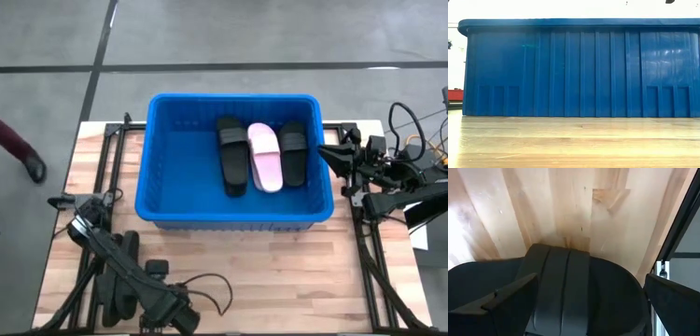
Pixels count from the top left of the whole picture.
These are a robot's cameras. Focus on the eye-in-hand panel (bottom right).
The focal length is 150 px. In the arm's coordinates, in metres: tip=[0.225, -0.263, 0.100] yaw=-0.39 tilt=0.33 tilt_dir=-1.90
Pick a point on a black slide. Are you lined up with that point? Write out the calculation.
Black slide: at (564, 294)
Spot straight below the gripper: (586, 219)
Gap right in the image ≈ -0.024 m
Gap up in the image ≈ -0.043 m
Image right, in the arm's axes = (cos(yaw), sin(yaw)) = (cos(-0.39), sin(-0.39)) = (0.925, -0.380)
Image up, in the arm's axes = (-sin(yaw), cos(yaw)) = (0.380, 0.925)
Move = gap right × image right + gap up × image up = -0.024 × (0.925, -0.380) + (-0.043) × (0.380, 0.925) = (-0.039, -0.031) m
Goal = tip + move = (0.225, -0.263) + (-0.039, -0.031) = (0.186, -0.294) m
Distance to move = √((-0.039)² + (-0.031)²) = 0.050 m
Lined up (within 0.02 m)? 0.050 ≥ 0.02, so no
